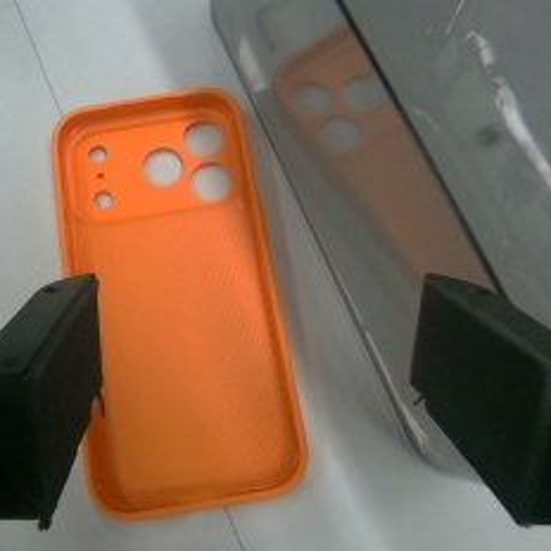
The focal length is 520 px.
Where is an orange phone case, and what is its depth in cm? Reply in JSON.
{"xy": [195, 440], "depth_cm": 18.1}
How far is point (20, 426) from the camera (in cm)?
7.0
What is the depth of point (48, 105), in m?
0.220
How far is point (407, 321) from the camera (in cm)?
18.9
